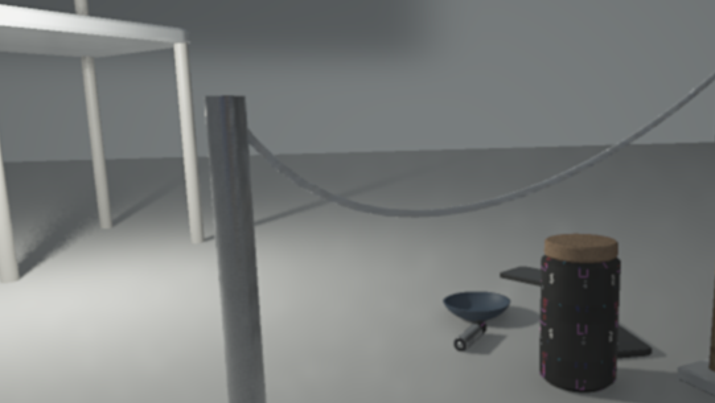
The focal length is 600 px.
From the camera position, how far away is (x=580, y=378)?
0.549m

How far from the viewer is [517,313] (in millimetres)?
798

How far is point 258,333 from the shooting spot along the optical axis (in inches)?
15.13

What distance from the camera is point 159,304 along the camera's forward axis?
92.6cm

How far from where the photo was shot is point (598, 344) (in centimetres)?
54.3

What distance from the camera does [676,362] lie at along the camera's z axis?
610 millimetres

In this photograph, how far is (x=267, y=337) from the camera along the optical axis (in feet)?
2.492

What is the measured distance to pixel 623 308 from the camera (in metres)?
0.796
